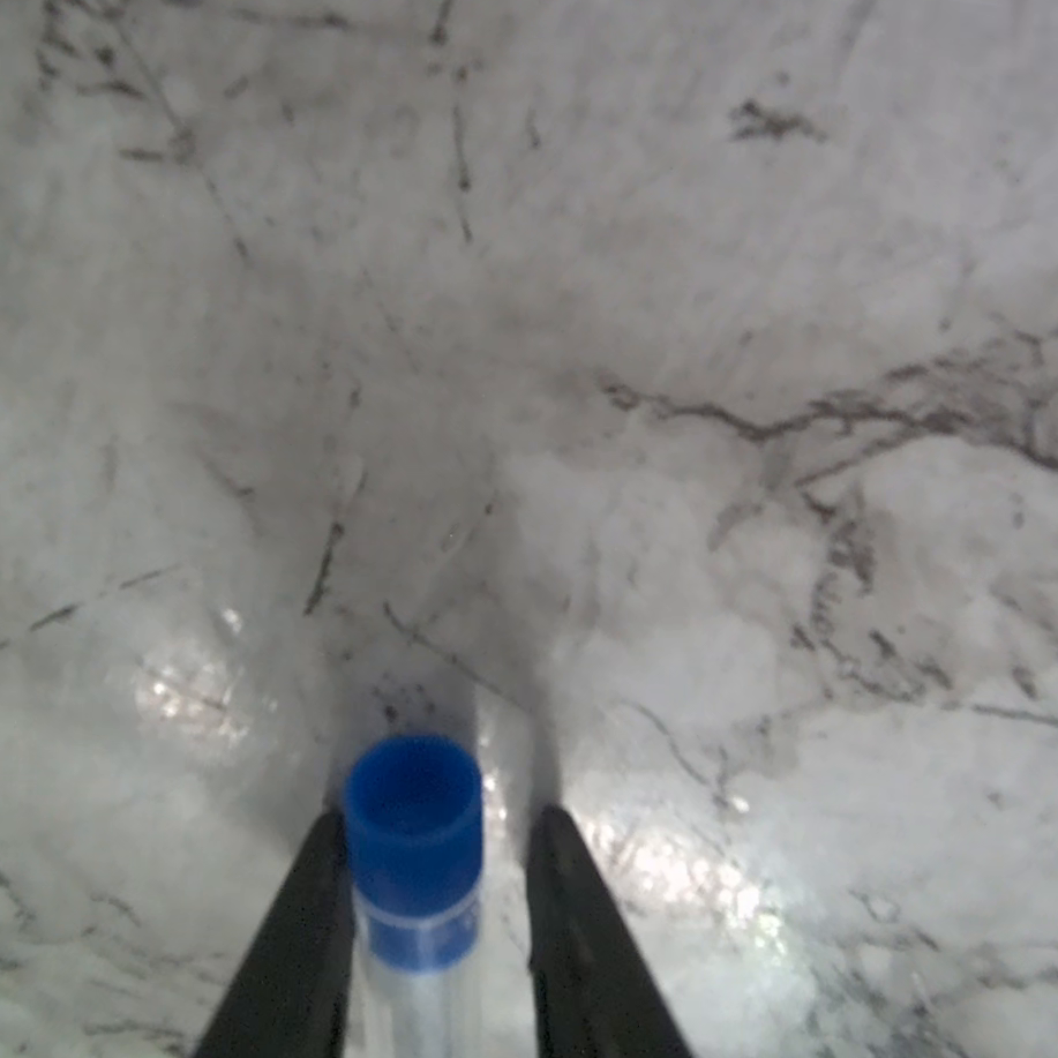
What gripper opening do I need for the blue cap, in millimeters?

15 mm

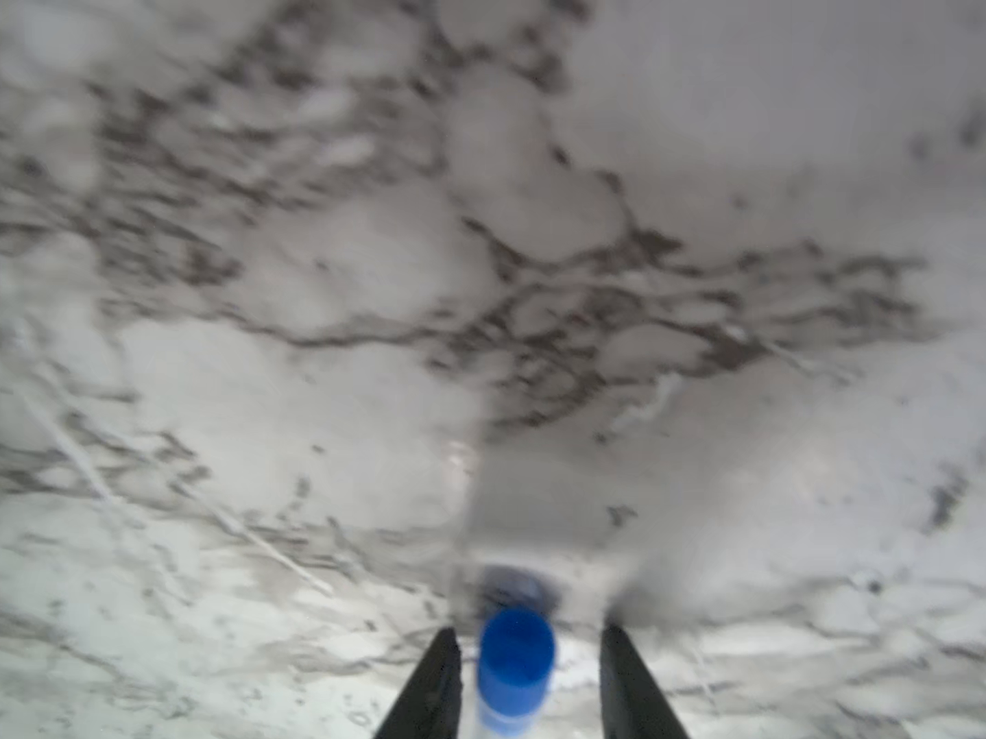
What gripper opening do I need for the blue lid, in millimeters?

15 mm

